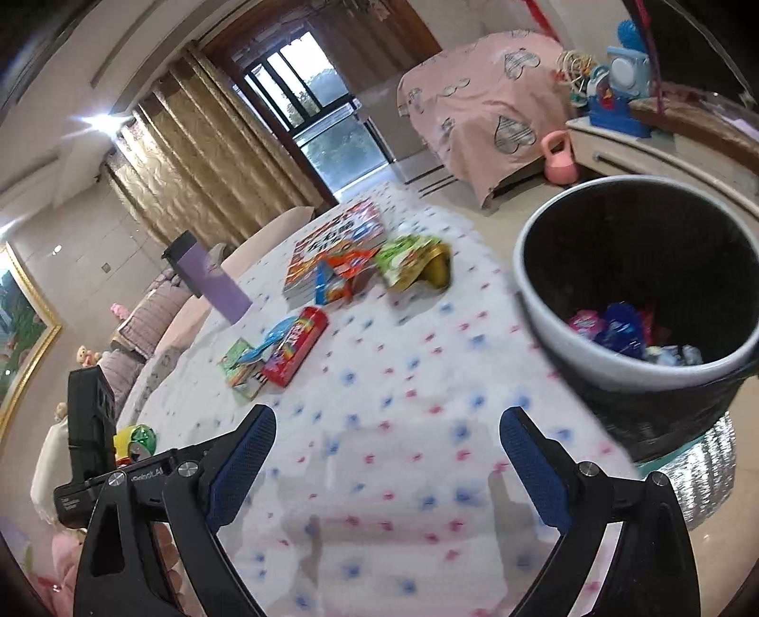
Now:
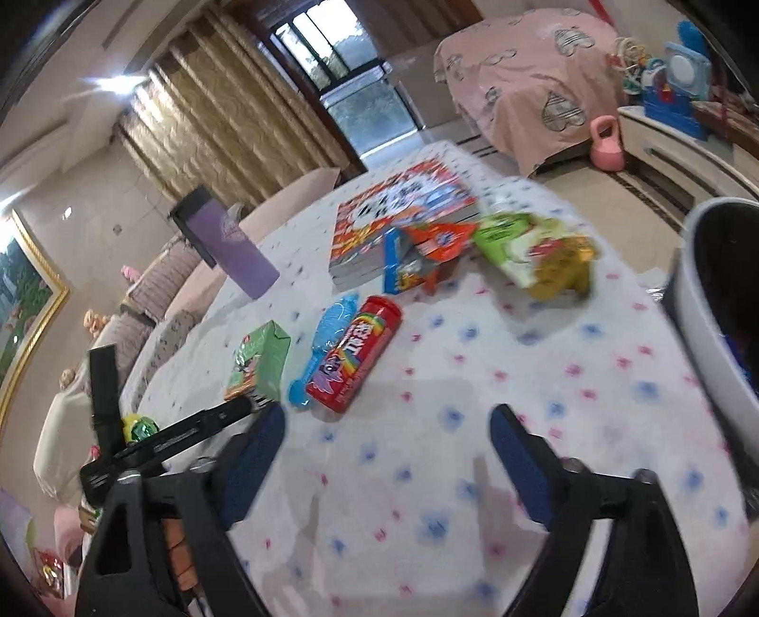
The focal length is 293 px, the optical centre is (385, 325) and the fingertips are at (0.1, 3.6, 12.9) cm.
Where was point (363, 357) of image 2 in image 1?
[298, 346]
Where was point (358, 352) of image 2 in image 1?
[295, 343]
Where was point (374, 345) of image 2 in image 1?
[307, 338]
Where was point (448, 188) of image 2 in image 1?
[370, 223]
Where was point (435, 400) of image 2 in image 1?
[340, 369]
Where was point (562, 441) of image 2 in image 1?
[415, 383]
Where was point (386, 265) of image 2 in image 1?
[318, 285]
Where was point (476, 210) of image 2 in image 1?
[385, 237]
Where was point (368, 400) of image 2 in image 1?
[302, 376]
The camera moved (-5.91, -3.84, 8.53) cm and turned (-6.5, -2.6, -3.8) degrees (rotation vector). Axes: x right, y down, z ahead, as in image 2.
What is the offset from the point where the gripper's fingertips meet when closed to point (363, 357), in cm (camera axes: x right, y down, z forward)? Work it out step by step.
Same point in image 1: (298, 346)
Lens distortion: too large to triangulate
Depth by eye ~ 20.1 cm
Right of the camera = (x - centre x) * depth / focal length = (363 - 385) * 20.1 / 293 = -1.5 cm
Down from the camera = (y - centre y) * depth / focal length = (357 - 325) * 20.1 / 293 = 2.2 cm
Offset = (right, down, depth) - fingertips = (-1.5, 2.2, 20.1) - (0.1, 3.6, 12.9) = (-1.6, -1.4, 7.2) cm
Between the fingers? no
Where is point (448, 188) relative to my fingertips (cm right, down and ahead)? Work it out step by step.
Same point in image 1: (370, 223)
Lens distortion: too large to triangulate
Depth by eye ~ 27.9 cm
Right of the camera ~ 6.6 cm
Down from the camera ~ -14.5 cm
Offset = (right, down, depth) - fingertips = (6.6, -14.5, 27.9) - (0.1, 3.6, 12.9) = (6.5, -18.1, 15.0) cm
Between the fingers? no
